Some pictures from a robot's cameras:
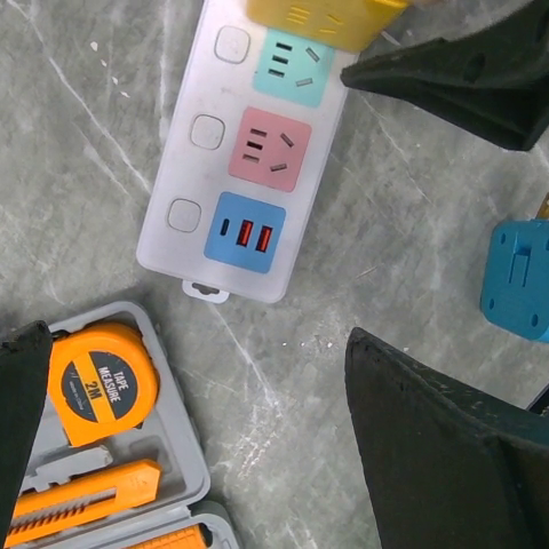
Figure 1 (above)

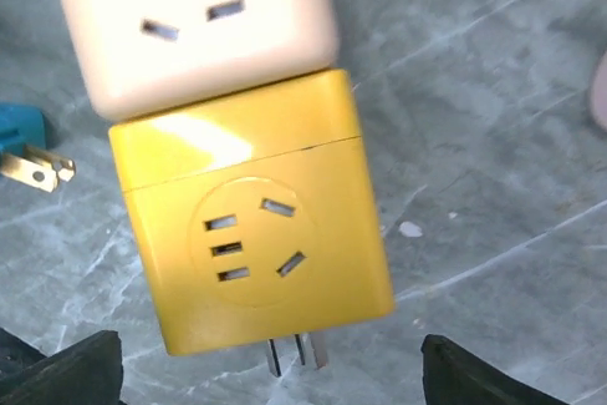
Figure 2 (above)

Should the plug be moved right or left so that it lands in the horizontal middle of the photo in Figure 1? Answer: Left
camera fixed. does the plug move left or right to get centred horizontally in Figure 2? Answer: Right
